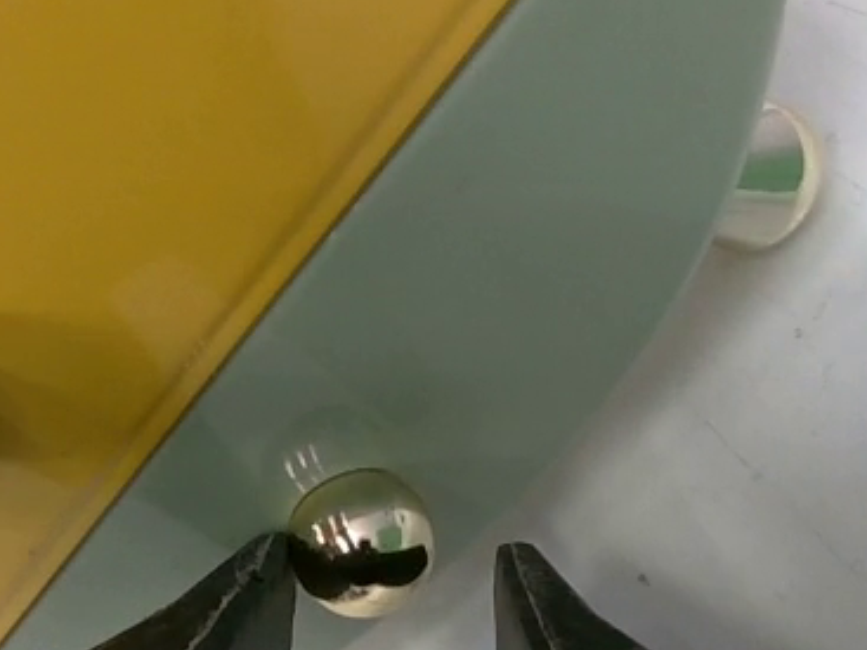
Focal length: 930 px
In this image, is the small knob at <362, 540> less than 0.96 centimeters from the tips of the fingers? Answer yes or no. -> No.
